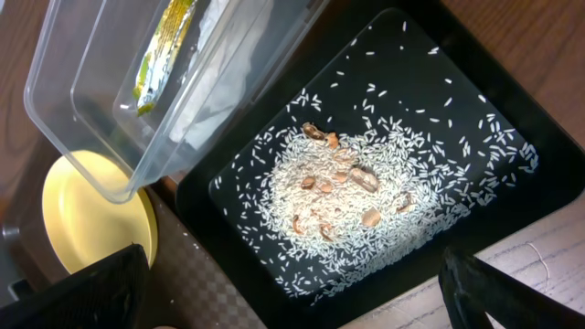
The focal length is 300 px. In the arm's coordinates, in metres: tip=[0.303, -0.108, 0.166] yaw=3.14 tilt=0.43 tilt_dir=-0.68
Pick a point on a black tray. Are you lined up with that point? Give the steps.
Black tray: at (553, 186)
Where the gripper would land: (359, 173)
Gap right in the picture ~ 0.131 m
Gap up in the picture ~ 0.001 m
Picture right, in the arm's axes = (cos(yaw), sin(yaw)) = (cos(3.14), sin(3.14)) = (-1.000, 0.002)
Picture up, in the arm's axes = (-sin(yaw), cos(yaw)) = (-0.002, -1.000)
Move = gap right * picture right + gap up * picture up = 0.131 * (-1.000, 0.002) + 0.001 * (-0.002, -1.000) = (-0.131, -0.001) m
Goal = tip + move = (0.303, -0.108) + (-0.131, -0.001) = (0.172, -0.109) m
Length of the move = sqrt((-0.131)**2 + (-0.001)**2) = 0.131 m
Lined up (within 0.02 m)? 0.131 >= 0.02, so no
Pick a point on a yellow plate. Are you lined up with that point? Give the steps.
Yellow plate: at (94, 227)
Where the gripper would land: (359, 173)
Gap right in the picture ~ -0.331 m
Gap up in the picture ~ -0.094 m
Picture right, in the arm's axes = (cos(yaw), sin(yaw)) = (cos(3.14), sin(3.14)) = (-1.000, 0.002)
Picture up, in the arm's axes = (-sin(yaw), cos(yaw)) = (-0.002, -1.000)
Move = gap right * picture right + gap up * picture up = -0.331 * (-1.000, 0.002) + (-0.094) * (-0.002, -1.000) = (0.331, 0.093) m
Goal = tip + move = (0.303, -0.108) + (0.331, 0.093) = (0.634, -0.015) m
Length of the move = sqrt(0.331**2 + 0.093**2) = 0.344 m
Lined up (within 0.02 m)? 0.344 >= 0.02, so no
